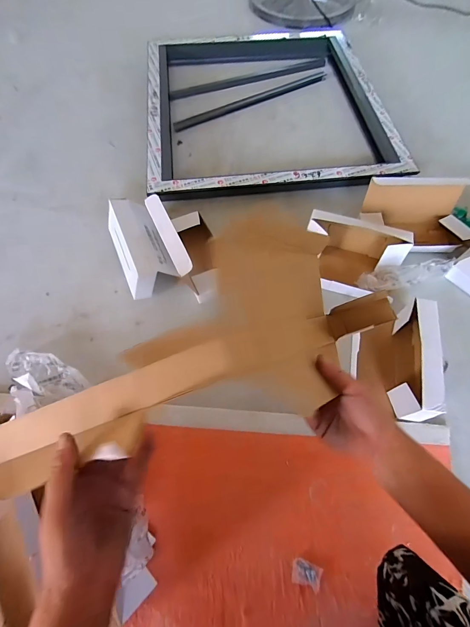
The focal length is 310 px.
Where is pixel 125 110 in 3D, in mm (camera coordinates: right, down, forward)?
(-334, -622, 964)

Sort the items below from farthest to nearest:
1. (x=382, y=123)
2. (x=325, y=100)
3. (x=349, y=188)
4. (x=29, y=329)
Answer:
(x=325, y=100), (x=382, y=123), (x=349, y=188), (x=29, y=329)

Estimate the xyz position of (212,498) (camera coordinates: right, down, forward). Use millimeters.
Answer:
(-38, 313, 533)

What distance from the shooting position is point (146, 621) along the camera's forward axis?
45.9 cm

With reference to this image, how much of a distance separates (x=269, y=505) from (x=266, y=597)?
0.387ft

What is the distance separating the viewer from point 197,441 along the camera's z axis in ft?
1.866

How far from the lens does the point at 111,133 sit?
948 mm

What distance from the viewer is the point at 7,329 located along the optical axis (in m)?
0.656

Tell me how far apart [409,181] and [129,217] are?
63.7 cm

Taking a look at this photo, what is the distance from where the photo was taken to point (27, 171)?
35.48 inches

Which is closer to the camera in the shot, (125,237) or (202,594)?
(202,594)

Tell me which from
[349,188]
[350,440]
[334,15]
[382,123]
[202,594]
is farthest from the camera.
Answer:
[334,15]

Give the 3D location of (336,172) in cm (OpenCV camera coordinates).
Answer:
(26.6, -37.1, 82.9)

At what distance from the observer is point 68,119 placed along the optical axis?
3.213 feet

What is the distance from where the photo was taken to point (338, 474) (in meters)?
0.537

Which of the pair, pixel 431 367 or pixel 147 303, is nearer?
pixel 431 367

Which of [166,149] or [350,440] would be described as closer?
[350,440]

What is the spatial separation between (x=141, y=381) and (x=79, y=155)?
880mm

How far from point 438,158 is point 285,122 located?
0.528m

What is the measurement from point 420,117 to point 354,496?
130.0 centimetres

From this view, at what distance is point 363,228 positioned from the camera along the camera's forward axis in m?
0.716

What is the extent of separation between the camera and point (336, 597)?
470 millimetres

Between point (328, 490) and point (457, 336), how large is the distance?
0.435m
